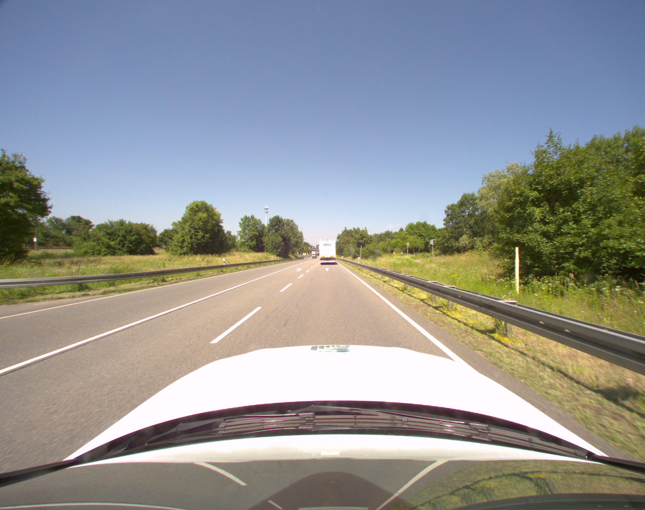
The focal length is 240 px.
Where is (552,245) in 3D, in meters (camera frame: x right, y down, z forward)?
(7.81, -0.28, 8.37)

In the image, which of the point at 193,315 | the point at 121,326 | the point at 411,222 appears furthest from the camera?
the point at 411,222

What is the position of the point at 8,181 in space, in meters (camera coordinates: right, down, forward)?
(-23.34, -5.19, 17.69)

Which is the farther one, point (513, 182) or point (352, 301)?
point (513, 182)

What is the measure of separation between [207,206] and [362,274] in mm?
39737

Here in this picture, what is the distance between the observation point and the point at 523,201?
9424mm

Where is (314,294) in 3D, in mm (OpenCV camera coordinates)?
(-457, 1536, 9098)

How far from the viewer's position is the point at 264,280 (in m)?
15.0

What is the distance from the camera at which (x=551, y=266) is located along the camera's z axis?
8.79m

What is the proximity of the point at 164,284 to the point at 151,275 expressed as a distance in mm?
758

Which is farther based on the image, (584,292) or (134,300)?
(134,300)

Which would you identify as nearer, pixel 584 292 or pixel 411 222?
pixel 584 292

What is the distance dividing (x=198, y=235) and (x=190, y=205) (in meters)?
5.91

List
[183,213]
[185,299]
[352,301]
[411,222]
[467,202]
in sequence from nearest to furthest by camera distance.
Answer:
1. [352,301]
2. [185,299]
3. [467,202]
4. [183,213]
5. [411,222]

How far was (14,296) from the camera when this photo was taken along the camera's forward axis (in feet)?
27.1

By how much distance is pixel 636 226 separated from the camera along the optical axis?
224 inches

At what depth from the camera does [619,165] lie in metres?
8.05

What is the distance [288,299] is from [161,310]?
3.65 meters

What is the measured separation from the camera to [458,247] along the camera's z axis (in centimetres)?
4393

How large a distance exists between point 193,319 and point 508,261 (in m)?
11.7

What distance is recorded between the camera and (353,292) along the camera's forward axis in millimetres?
9476

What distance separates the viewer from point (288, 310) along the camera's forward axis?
21.8 feet

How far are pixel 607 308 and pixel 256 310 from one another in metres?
7.86
